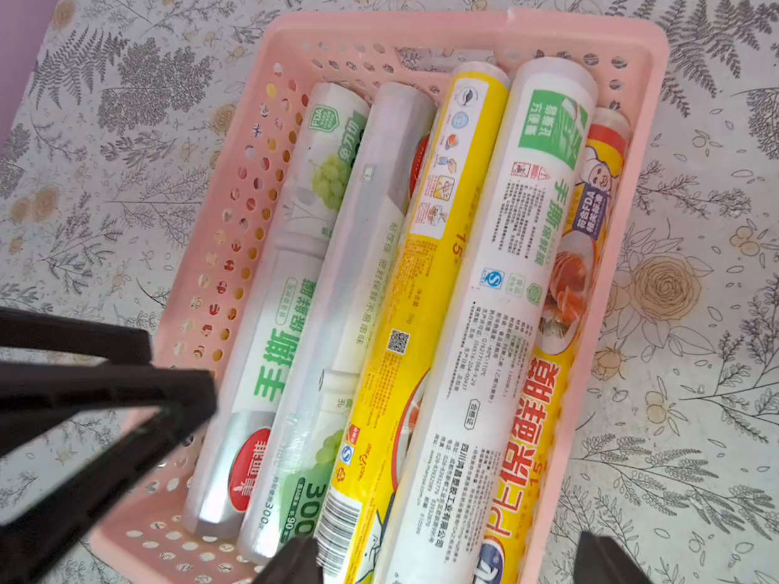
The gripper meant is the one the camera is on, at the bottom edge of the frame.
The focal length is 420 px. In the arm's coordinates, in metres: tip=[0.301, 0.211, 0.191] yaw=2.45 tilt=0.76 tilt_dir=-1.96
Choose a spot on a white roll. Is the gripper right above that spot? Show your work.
White roll: at (272, 360)
Going straight down, the gripper lands at: (519, 495)
Gap right in the picture ≈ -0.168 m
Gap up in the picture ≈ 0.076 m
Picture right, in the arm's axes = (cos(yaw), sin(yaw)) = (cos(2.45), sin(2.45)) = (-0.770, 0.638)
Picture up, in the arm's axes = (-sin(yaw), cos(yaw)) = (-0.638, -0.770)
Move = gap right × picture right + gap up × picture up = -0.168 × (-0.770, 0.638) + 0.076 × (-0.638, -0.770) = (0.081, -0.166) m
Goal = tip + move = (0.301, 0.211) + (0.081, -0.166) = (0.382, 0.045) m
Length of the move = √(0.081² + (-0.166)²) = 0.185 m
Lined up (within 0.02 m)? 0.185 ≥ 0.02, so no
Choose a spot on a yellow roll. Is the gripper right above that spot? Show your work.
Yellow roll: at (534, 450)
Going straight down, the gripper lands at: (519, 495)
Gap right in the picture ≈ 0.009 m
Gap up in the picture ≈ 0.022 m
Picture right, in the arm's axes = (cos(yaw), sin(yaw)) = (cos(2.45), sin(2.45)) = (-0.770, 0.638)
Picture up, in the arm's axes = (-sin(yaw), cos(yaw)) = (-0.638, -0.770)
Move = gap right × picture right + gap up × picture up = 0.009 × (-0.770, 0.638) + 0.022 × (-0.638, -0.770) = (-0.021, -0.011) m
Goal = tip + move = (0.301, 0.211) + (-0.021, -0.011) = (0.280, 0.200) m
Length of the move = √((-0.021)² + (-0.011)²) = 0.024 m
Lined up (within 0.02 m)? 0.024 ≥ 0.02, so no
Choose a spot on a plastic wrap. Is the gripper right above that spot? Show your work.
Plastic wrap: at (474, 346)
Going straight down, the gripper lands at: (519, 495)
Gap right in the picture ≈ -0.016 m
Gap up in the picture ≈ 0.070 m
Picture right, in the arm's axes = (cos(yaw), sin(yaw)) = (cos(2.45), sin(2.45)) = (-0.770, 0.638)
Picture up, in the arm's axes = (-sin(yaw), cos(yaw)) = (-0.638, -0.770)
Move = gap right × picture right + gap up × picture up = -0.016 × (-0.770, 0.638) + 0.070 × (-0.638, -0.770) = (-0.032, -0.064) m
Goal = tip + move = (0.301, 0.211) + (-0.032, -0.064) = (0.269, 0.147) m
Length of the move = √((-0.032)² + (-0.064)²) = 0.072 m
Lined up (within 0.02 m)? 0.072 ≥ 0.02, so no
